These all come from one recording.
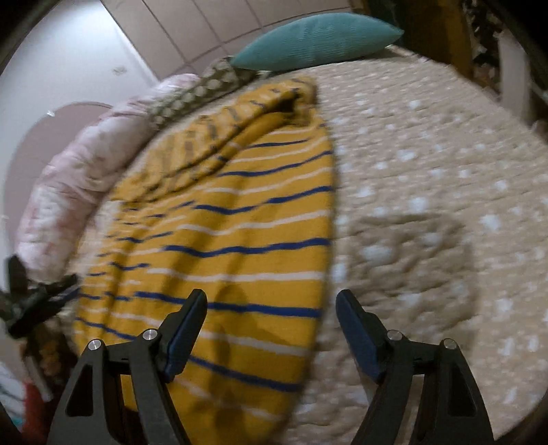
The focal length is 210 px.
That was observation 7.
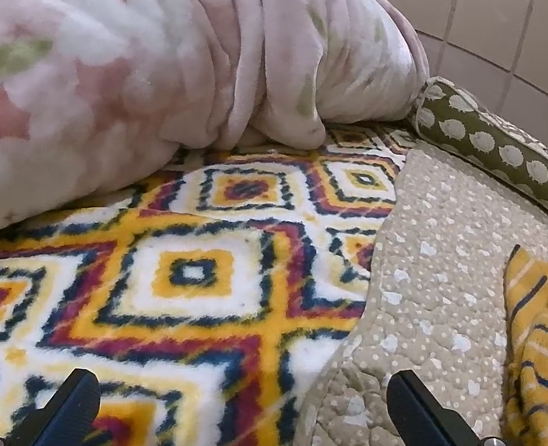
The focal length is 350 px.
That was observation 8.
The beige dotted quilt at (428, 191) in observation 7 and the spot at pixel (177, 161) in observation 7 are 0.306 m apart.
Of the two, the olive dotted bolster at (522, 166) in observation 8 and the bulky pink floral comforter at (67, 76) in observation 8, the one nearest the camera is the bulky pink floral comforter.
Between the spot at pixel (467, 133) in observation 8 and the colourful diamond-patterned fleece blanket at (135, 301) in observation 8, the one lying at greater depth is the spot at pixel (467, 133) in observation 8.
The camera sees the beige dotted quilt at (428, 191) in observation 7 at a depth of 0.119 m.
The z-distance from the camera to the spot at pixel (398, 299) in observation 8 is 0.217 m.
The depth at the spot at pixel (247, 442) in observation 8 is 0.133 m.
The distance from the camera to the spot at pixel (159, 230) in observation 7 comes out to 0.221 m.
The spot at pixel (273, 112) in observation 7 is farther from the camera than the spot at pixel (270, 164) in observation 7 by 0.032 m.
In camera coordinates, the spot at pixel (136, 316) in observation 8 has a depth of 0.179 m.
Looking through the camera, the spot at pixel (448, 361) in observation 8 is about 0.183 m away.
